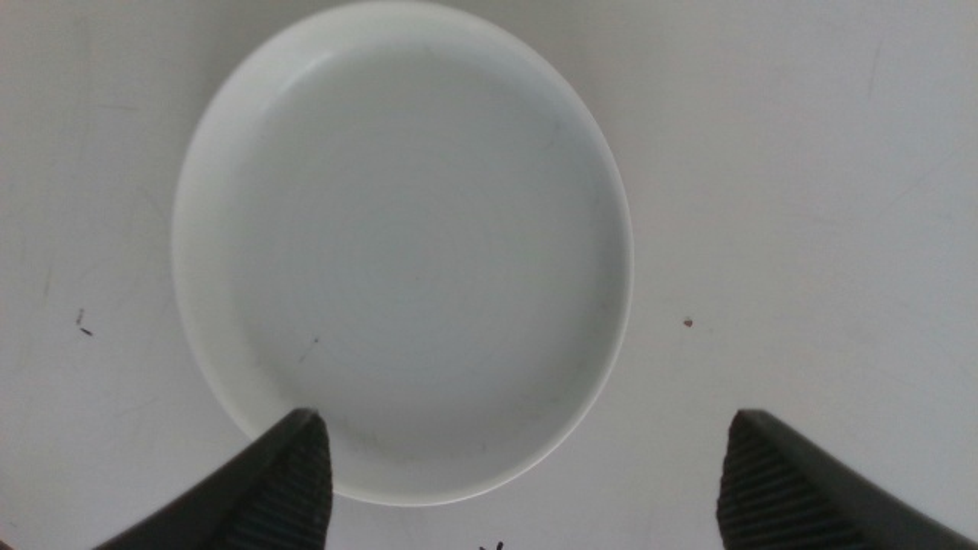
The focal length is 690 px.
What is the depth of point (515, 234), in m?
0.276
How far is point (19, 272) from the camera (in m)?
0.305
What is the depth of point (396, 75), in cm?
26.9
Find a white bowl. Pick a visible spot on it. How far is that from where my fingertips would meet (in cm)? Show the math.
Where the fingertips would meet: pixel (527, 457), depth ≈ 11.9 cm
White bowl: pixel (401, 243), depth ≈ 28.3 cm
Forward = object depth - fingertip depth = 28.3 - 11.9 = 16.4 cm
Right of the fingertips ≈ -4.3 cm
Down from the fingertips ≈ -4.4 cm
Distance = √(forward² + right² + down²) = √(16.4² + (-4.3)² + (-4.4)²) = 17.5 cm
